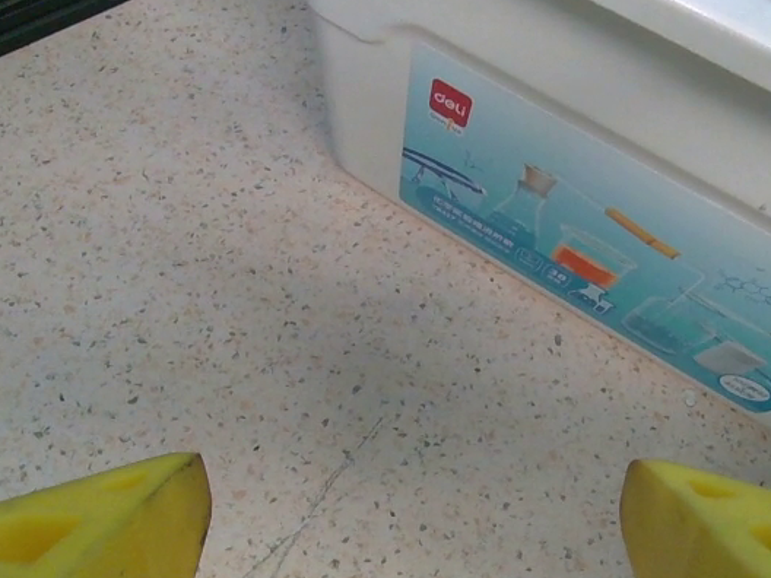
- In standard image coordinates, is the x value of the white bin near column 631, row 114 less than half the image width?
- no
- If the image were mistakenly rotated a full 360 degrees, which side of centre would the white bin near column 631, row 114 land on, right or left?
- right
